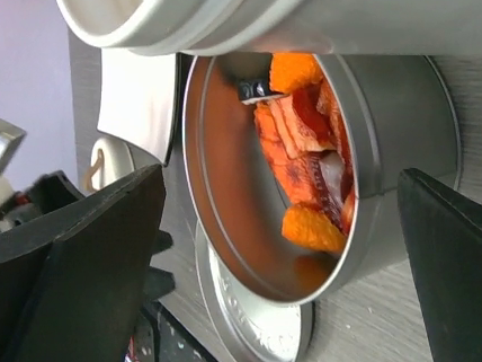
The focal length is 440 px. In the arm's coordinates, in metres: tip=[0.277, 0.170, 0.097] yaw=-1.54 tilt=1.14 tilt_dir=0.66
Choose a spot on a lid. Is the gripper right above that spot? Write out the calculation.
Lid: pixel (265, 335)
Going straight down, the gripper lands at: (429, 157)
Error right in the picture ≈ -0.140 m
Error up in the picture ≈ -0.145 m
Picture right, in the arm's axes = (cos(yaw), sin(yaw)) = (cos(-1.54), sin(-1.54)) = (0.031, -1.000)
Picture up, in the arm's axes = (-sin(yaw), cos(yaw)) = (1.000, 0.031)
Move = error right × picture right + error up × picture up = -0.140 × (0.031, -1.000) + (-0.145) × (1.000, 0.031) = (-0.149, 0.136) m
New position = tip + move = (0.277, 0.170) + (-0.149, 0.136) = (0.128, 0.306) m
Length of the move = √((-0.149)² + 0.136²) = 0.202 m
Lined up (within 0.02 m)? 0.202 ≥ 0.02, so no
